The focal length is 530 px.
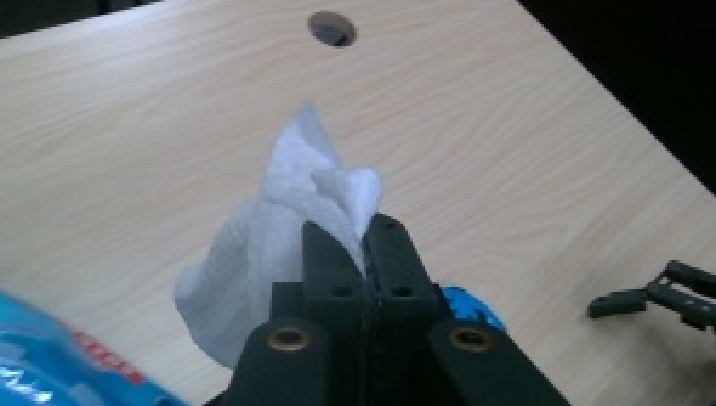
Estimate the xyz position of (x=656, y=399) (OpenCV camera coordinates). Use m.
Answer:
(0.225, 0.150, 0.420)

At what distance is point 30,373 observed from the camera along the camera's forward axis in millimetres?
212

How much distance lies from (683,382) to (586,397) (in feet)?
0.31

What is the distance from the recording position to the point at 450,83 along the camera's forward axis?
20.74 inches

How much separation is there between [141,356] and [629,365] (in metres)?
0.36

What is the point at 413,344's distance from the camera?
0.08 metres

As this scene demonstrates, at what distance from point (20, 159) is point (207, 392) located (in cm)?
20.6

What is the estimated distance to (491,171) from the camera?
1.592 ft

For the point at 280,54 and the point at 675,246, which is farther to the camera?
the point at 675,246

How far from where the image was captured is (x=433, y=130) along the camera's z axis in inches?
19.18

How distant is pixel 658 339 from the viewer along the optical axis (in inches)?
17.74

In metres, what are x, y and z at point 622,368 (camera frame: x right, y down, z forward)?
(0.202, 0.128, 0.424)

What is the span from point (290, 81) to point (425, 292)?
40.3 cm

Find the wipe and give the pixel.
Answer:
[270, 251]

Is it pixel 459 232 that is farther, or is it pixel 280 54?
pixel 280 54

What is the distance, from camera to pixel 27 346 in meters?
0.22

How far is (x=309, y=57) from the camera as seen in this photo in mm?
482

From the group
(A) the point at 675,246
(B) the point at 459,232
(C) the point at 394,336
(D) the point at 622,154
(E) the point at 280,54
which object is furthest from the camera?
(D) the point at 622,154
